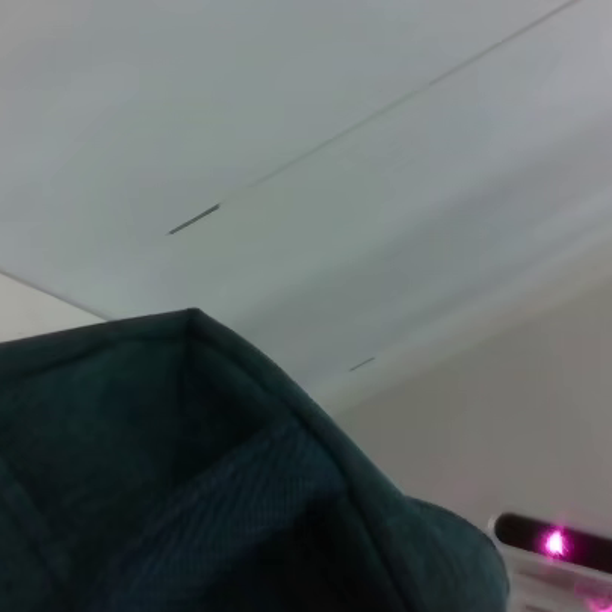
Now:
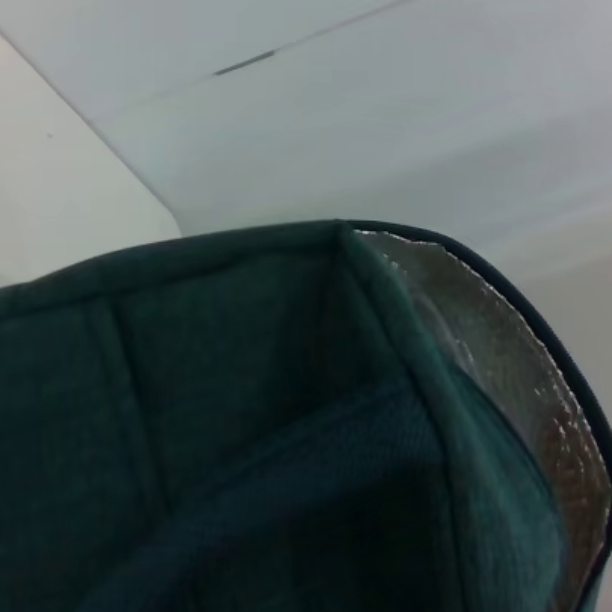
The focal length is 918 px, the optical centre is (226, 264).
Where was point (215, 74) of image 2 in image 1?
[167, 236]
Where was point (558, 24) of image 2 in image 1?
[483, 127]
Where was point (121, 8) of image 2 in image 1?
[63, 211]
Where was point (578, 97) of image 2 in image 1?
[526, 173]
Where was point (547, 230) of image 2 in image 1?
[539, 275]
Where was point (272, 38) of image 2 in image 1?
[212, 199]
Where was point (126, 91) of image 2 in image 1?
[87, 267]
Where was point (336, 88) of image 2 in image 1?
[286, 219]
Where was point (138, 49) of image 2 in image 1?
[88, 235]
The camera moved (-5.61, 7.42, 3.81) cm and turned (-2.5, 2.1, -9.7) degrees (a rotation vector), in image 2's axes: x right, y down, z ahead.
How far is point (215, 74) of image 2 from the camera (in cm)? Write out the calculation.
Match in image 1: (167, 236)
Lens distortion: small
With the camera's turn undone = (167, 236) rotated by (2.5, -2.1, 9.7) degrees = (142, 183)
Disparity in y = 183 - 74 = 109 px
Pixels from centre = 183 - 264 = -81 px
Depth = (focal length * move down - pixels from centre * move ahead) / disparity = (918 * 7.42 - (-81) * 3.81) / 109 = (6811.56 - (-308.61)) / 109 = 7120.17 / 109 = 65.3 cm
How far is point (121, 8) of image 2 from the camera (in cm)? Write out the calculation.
Match in image 1: (63, 211)
Lens distortion: small
With the camera's turn undone = (63, 211) rotated by (2.5, -2.1, 9.7) degrees = (42, 140)
Disparity in y = 140 - 8 = 132 px
Pixels from centre = 140 - 264 = -124 px
Depth = (focal length * move down - pixels from centre * move ahead) / disparity = (918 * 7.42 - (-124) * 3.81) / 132 = (6811.56 - (-472.44)) / 132 = 7284 / 132 = 55.2 cm
